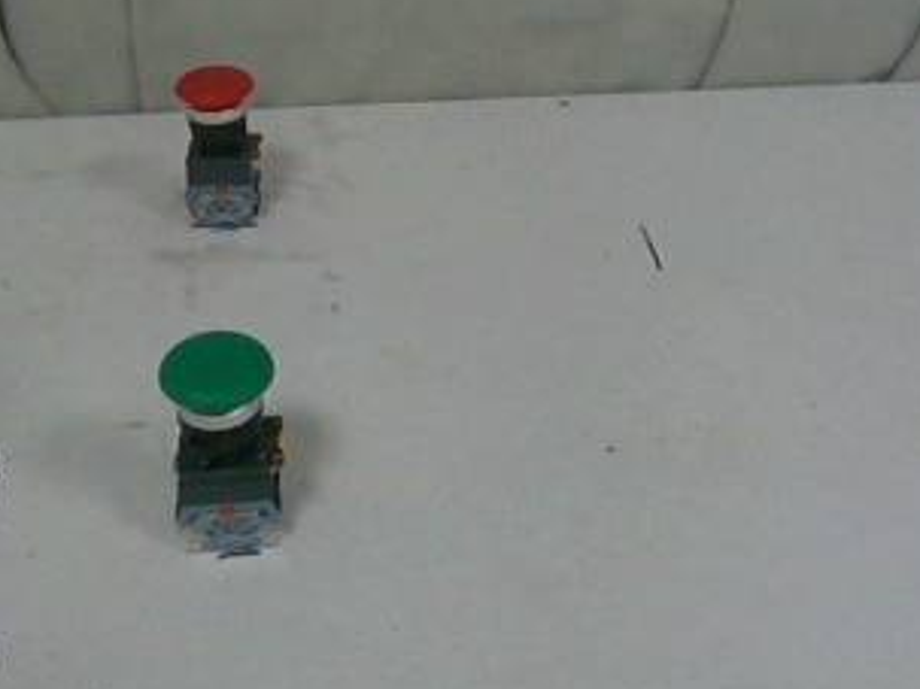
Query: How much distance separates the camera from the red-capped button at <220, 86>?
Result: 58.2cm
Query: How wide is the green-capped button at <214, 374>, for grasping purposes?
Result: 3.8cm
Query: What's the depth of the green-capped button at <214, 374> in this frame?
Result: 40.6cm
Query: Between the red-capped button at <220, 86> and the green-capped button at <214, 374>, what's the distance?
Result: 20.9cm
